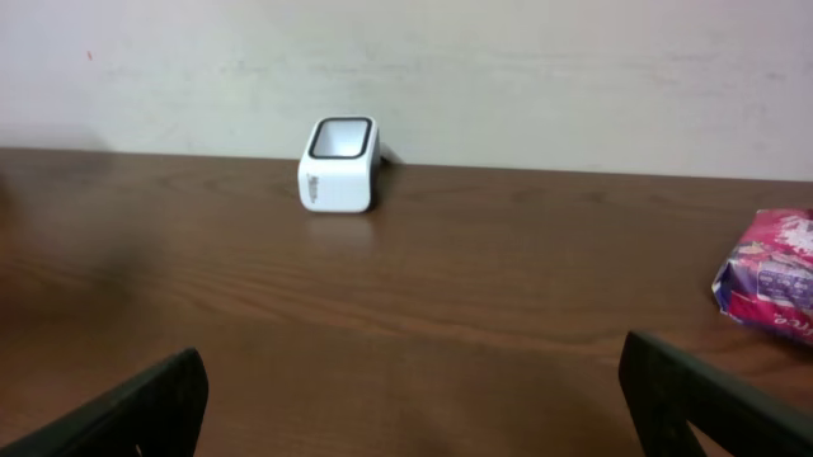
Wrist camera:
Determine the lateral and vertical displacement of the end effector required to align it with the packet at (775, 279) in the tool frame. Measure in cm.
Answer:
26.8 cm to the right and 8.6 cm down.
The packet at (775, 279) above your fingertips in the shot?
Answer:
Yes.
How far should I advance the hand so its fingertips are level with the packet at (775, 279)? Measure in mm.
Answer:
182 mm.
